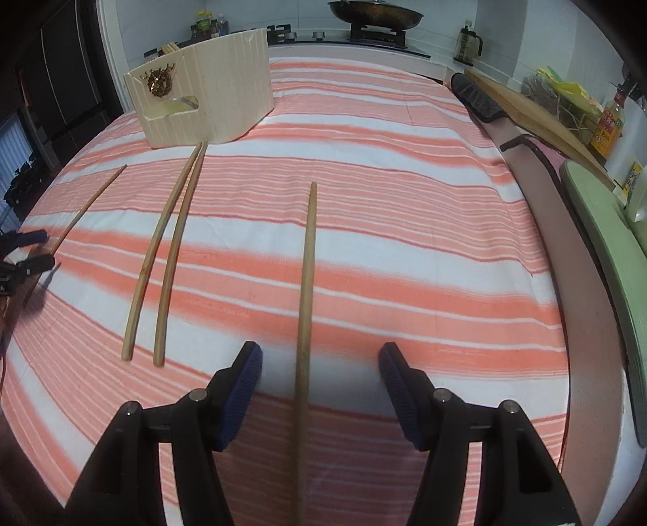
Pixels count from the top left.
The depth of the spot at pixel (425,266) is 6 in.
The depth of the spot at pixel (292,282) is 6 in.
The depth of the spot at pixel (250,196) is 7 in.
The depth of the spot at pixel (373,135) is 9 in.
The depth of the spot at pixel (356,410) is 4 in.
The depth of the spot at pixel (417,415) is 3 in.
